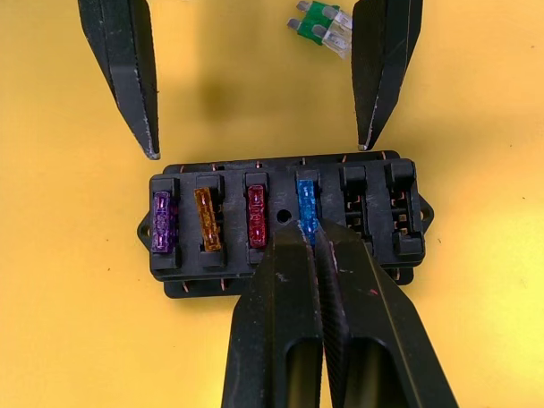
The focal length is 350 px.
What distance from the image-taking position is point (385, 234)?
11.1 cm

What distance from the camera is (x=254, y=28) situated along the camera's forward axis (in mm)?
152

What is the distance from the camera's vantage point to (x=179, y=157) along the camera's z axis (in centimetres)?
14.4

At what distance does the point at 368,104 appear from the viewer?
117 millimetres

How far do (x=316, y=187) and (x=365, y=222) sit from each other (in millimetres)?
19

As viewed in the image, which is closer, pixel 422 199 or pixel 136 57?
pixel 136 57

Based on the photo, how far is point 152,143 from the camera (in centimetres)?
11.3

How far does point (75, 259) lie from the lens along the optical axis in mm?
138

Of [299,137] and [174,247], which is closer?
[174,247]

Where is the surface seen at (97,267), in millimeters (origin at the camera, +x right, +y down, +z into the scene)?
(-68, 25, 137)

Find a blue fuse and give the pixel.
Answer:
(307, 199)

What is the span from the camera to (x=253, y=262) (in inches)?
4.29

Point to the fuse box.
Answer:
[282,224]

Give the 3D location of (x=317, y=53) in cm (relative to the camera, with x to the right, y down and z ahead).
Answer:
(1.9, -6.5, 14.9)

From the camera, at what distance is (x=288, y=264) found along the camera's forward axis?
2.83 inches

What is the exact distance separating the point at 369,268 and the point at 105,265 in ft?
0.35

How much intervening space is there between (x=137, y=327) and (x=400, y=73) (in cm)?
12.9

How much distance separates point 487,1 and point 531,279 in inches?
4.74
